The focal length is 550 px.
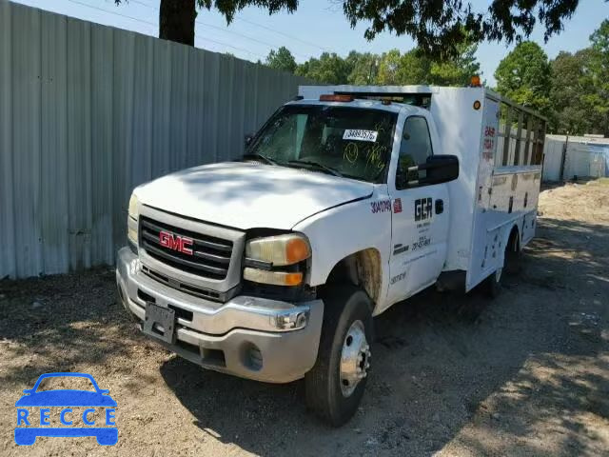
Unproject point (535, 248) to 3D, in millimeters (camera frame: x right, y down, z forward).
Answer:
(4725, 419, 11195)

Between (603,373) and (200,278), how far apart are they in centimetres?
401

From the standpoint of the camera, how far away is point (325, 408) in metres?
3.62

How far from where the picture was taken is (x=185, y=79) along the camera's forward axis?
7289 millimetres

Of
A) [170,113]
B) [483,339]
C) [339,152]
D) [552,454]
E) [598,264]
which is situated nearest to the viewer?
[552,454]

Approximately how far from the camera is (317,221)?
3.32 m

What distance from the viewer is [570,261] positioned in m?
10.1

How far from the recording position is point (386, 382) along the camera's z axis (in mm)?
4559

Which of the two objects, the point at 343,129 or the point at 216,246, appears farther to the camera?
the point at 343,129

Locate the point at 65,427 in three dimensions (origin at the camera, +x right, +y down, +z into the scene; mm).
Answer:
(-1552, 1286, 3545)

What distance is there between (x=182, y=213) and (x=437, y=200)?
8.14ft

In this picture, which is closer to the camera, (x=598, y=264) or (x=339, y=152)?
(x=339, y=152)

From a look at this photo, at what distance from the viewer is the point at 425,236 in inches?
188

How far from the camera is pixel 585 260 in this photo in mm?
10336

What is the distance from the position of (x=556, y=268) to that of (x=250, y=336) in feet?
25.4

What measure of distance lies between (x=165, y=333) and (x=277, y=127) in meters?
2.42

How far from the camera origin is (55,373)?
4.13 metres

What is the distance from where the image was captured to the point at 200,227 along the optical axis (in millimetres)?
3385

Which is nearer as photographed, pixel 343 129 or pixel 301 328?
pixel 301 328

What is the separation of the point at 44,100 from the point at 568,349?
609cm

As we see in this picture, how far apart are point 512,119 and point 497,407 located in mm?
4010

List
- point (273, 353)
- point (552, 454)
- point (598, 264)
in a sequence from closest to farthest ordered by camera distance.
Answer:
point (273, 353), point (552, 454), point (598, 264)

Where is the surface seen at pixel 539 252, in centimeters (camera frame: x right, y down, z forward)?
(463, 48, 1080)
